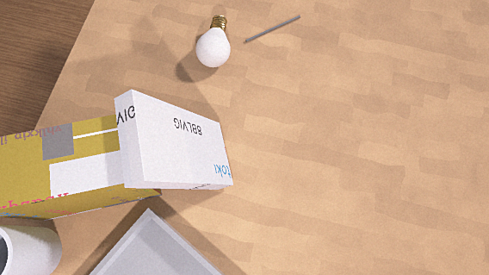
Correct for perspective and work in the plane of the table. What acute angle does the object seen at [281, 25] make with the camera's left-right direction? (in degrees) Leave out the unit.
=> 29
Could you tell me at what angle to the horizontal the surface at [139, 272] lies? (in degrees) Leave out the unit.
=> 0
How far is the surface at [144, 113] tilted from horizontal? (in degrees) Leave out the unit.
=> 59
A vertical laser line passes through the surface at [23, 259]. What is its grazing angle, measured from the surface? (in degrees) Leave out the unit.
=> 1
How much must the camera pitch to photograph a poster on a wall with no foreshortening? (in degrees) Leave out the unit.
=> 72
